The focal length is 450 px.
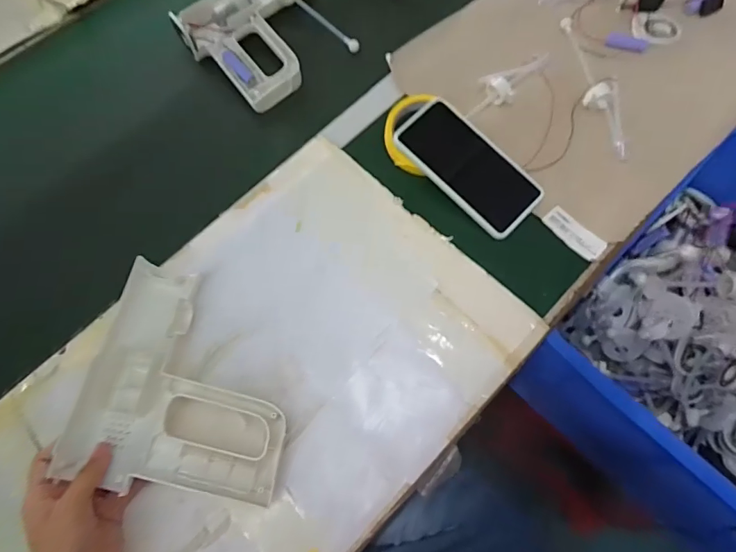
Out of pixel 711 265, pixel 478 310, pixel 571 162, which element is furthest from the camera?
pixel 711 265

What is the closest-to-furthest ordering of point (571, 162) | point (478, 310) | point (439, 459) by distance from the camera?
point (439, 459), point (478, 310), point (571, 162)

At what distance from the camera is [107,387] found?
41.9 cm

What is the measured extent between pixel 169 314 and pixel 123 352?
0.177 feet

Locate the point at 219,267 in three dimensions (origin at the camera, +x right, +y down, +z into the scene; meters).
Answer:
(-0.161, -0.009, 0.486)

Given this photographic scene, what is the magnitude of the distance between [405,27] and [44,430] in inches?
26.56

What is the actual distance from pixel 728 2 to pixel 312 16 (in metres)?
0.554

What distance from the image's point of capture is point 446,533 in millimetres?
511

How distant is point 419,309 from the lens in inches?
20.32

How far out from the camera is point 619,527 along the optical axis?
3.553 ft

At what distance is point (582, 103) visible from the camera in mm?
544

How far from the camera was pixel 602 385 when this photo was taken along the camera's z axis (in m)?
0.490

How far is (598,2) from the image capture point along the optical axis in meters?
0.600

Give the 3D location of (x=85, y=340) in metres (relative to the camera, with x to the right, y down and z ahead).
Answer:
(-0.304, 0.070, 0.484)

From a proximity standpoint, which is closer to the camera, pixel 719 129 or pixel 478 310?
pixel 478 310

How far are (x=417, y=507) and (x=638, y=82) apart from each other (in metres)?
0.582

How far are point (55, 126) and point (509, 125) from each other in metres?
0.703

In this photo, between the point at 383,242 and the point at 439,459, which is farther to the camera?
the point at 383,242

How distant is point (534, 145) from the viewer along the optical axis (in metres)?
0.533

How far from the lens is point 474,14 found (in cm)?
60.3

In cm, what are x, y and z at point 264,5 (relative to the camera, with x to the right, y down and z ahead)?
(-14.1, -36.7, 61.2)

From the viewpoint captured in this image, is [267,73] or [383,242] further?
[267,73]

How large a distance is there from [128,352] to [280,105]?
0.366 meters
